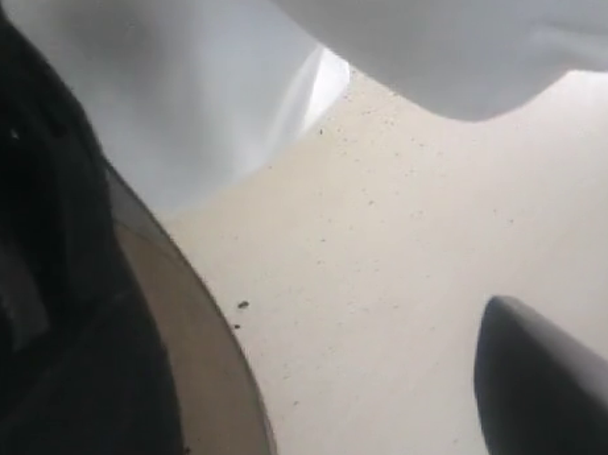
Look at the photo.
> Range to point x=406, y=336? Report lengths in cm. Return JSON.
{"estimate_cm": 33.2}
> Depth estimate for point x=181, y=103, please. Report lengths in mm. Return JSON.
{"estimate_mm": 234}
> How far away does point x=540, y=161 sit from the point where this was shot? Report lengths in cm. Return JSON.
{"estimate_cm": 40.4}
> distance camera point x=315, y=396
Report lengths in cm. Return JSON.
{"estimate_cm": 30.4}
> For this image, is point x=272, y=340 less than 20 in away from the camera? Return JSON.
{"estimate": true}
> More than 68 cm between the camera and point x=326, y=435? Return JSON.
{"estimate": false}
